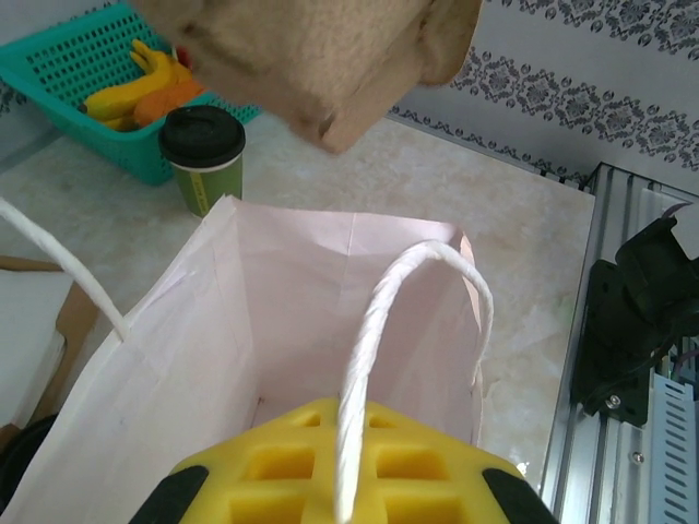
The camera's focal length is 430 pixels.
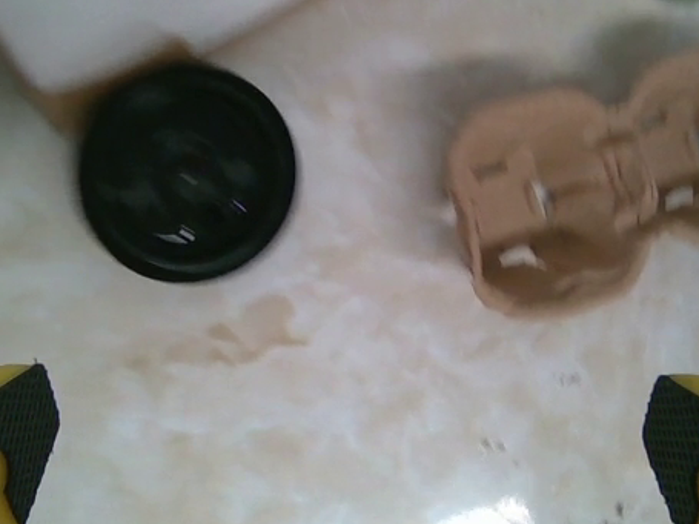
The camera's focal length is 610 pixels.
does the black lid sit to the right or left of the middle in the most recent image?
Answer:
Left
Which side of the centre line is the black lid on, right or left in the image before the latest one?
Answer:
Left
